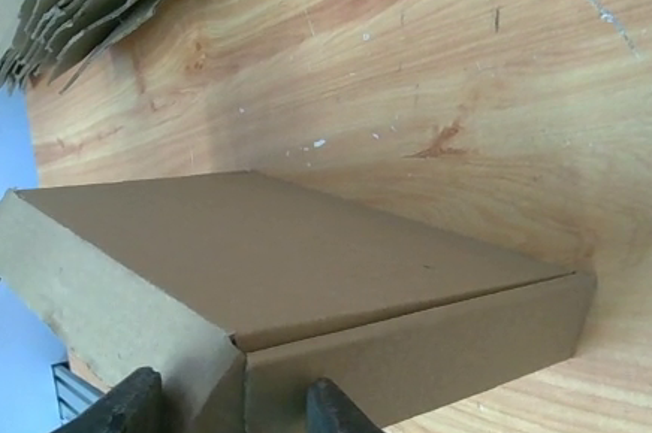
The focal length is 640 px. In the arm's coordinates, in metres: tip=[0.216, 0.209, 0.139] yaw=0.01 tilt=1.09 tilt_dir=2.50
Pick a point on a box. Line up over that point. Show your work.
Box: at (232, 279)
Spot straight below the gripper: (234, 382)
Gap right in the picture ~ -0.030 m
Gap up in the picture ~ 0.015 m
Picture right, in the arm's axes = (cos(yaw), sin(yaw)) = (cos(0.01), sin(0.01)) = (1.000, 0.010)
Picture up, in the arm's axes = (-sin(yaw), cos(yaw)) = (-0.010, 1.000)
Move = gap right * picture right + gap up * picture up = -0.030 * (1.000, 0.010) + 0.015 * (-0.010, 1.000) = (-0.030, 0.015) m
New position = tip + move = (0.216, 0.209) + (-0.030, 0.015) = (0.186, 0.224) m
Length of the move = sqrt((-0.030)**2 + 0.015**2) = 0.034 m
Already lined up (within 0.02 m)? 0.034 >= 0.02, so no
